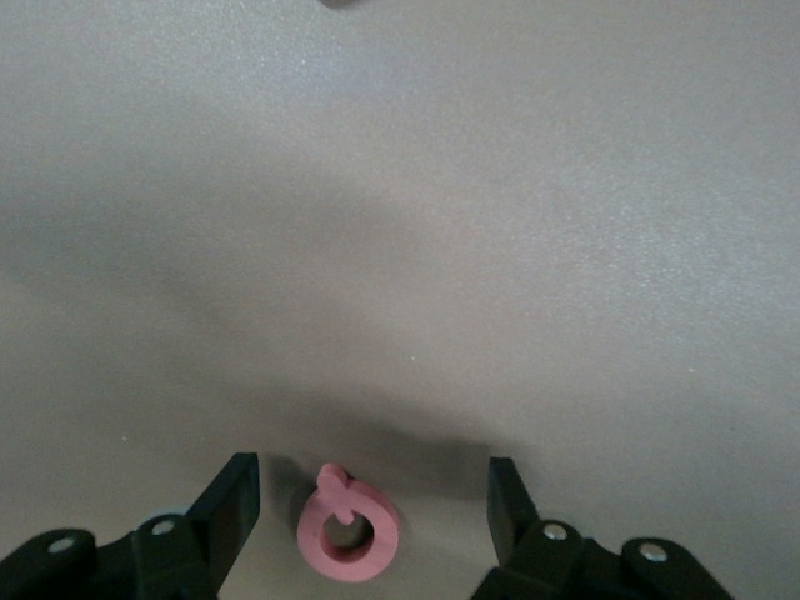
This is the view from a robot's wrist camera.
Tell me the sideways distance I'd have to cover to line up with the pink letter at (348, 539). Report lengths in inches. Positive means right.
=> -0.3
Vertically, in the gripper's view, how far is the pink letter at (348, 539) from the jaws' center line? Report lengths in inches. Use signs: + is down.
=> 0.6
